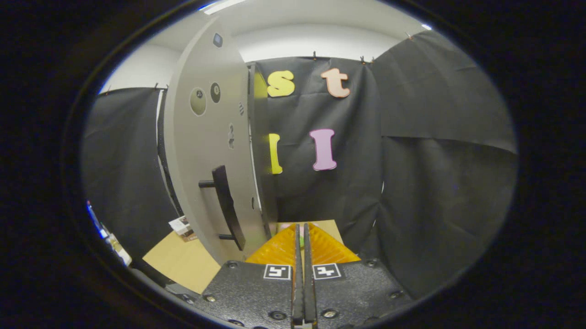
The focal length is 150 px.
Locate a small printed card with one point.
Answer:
(182, 227)

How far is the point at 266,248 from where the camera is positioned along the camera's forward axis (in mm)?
90

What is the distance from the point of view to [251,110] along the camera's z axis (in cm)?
17.1
